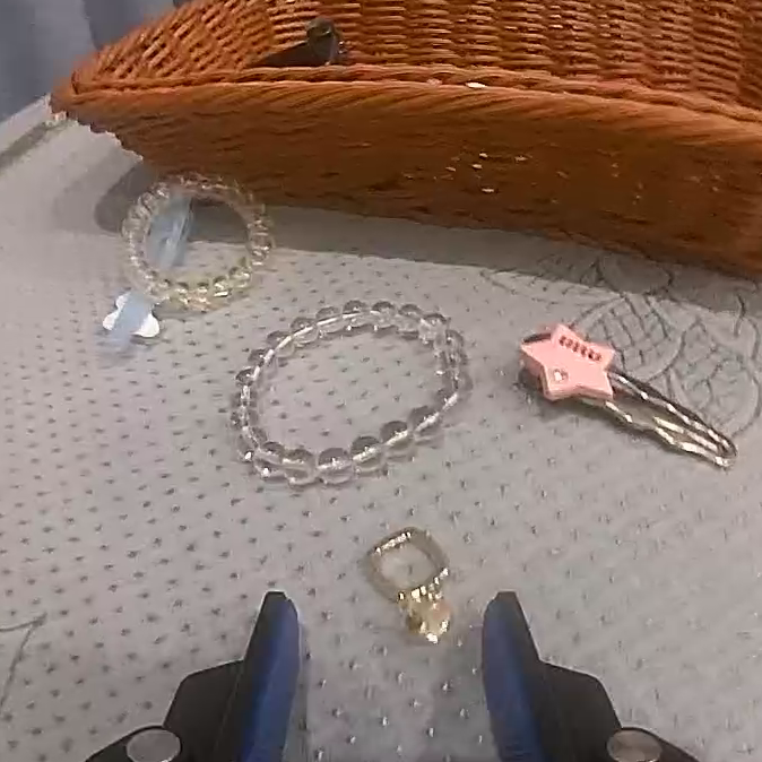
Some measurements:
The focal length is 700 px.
What width must the gripper clear to close on the gold earring seen at (x=415, y=581)? Answer in metres. Leave out the unit.
Answer: 0.014
Please report the distance between the lens and the blue charm seen at (x=170, y=237). Answer in metres. Leave out the unit.
Answer: 0.215
Calculate the distance from the brown wicker basket seen at (x=511, y=101) to the pink star hair clip seen at (x=607, y=383). Answer in metres. Leave out the unit.
Answer: 0.072
how far the blue charm seen at (x=170, y=237) from the gold earring seen at (x=415, y=581)
Answer in metres. Leave out the unit.
Answer: 0.147
